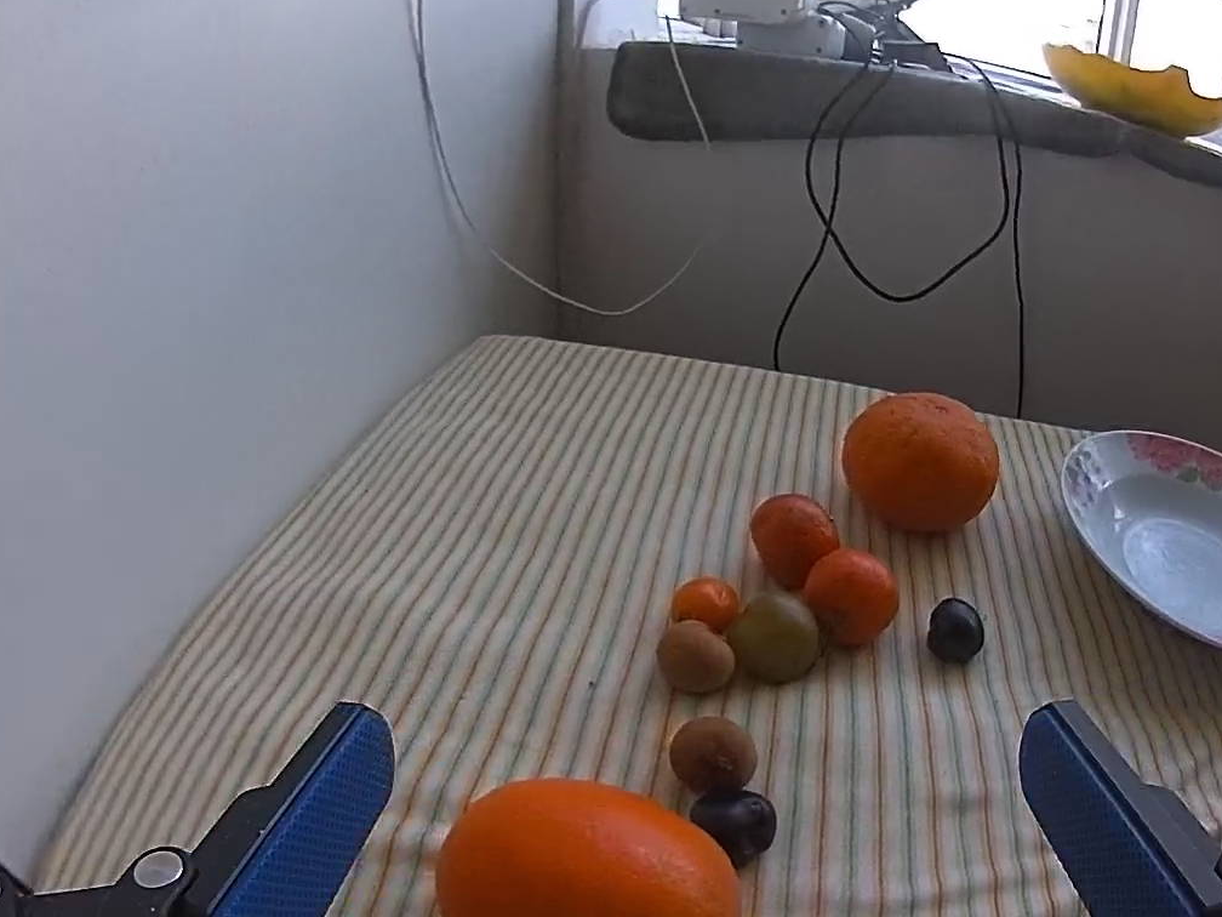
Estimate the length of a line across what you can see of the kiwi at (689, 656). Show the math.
Real span ≈ 2.7 cm
Edge pixels: (662, 636), (725, 683)
Span in pixels = sqrt((725 - 662)^2 + (683 - 636)^2) = 79 px
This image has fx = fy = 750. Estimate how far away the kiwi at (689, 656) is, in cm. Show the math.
Depth = focal length * real span / span in pixels = 750 * 2.7 / 79 = 25.6 cm
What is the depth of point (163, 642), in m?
0.240
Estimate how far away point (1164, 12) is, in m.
0.935
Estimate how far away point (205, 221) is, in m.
0.231
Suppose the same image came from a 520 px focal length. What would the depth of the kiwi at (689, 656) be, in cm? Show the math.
Depth = focal length * real span / span in pixels = 520 * 2.7 / 79 = 17.8 cm
